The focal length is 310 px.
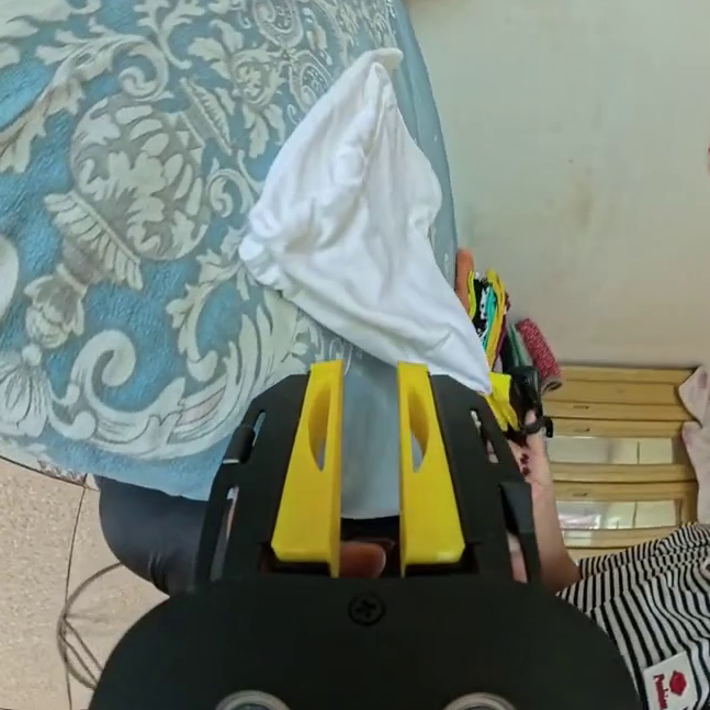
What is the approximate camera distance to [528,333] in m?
1.840

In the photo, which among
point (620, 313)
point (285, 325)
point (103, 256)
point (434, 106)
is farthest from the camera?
point (620, 313)

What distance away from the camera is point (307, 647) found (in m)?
0.038

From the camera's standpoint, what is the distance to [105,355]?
10.7 centimetres

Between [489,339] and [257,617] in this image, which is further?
[489,339]

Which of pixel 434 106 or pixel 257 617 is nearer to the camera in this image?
pixel 257 617

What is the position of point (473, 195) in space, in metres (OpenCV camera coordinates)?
(0.549, -0.757, 1.290)

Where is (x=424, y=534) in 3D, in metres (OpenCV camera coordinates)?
(0.016, 0.041, 0.062)

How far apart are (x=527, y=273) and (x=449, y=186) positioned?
800 mm

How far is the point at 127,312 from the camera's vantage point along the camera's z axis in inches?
4.61

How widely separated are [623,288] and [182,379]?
2.189 metres

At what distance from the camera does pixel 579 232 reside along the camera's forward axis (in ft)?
4.119

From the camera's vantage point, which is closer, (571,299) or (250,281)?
(250,281)

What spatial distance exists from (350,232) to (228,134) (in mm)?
139

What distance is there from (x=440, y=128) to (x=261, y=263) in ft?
3.947

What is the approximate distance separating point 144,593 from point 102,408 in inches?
41.46

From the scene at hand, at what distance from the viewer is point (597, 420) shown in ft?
6.298

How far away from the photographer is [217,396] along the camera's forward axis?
166mm

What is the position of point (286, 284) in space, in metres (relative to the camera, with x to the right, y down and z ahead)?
(-0.051, -0.053, 0.228)

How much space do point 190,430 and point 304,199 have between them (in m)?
0.188

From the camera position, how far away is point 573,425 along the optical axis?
1983mm

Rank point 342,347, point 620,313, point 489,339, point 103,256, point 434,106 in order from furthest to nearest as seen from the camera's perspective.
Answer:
point 620,313, point 489,339, point 434,106, point 342,347, point 103,256

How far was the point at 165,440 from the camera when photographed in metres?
0.139
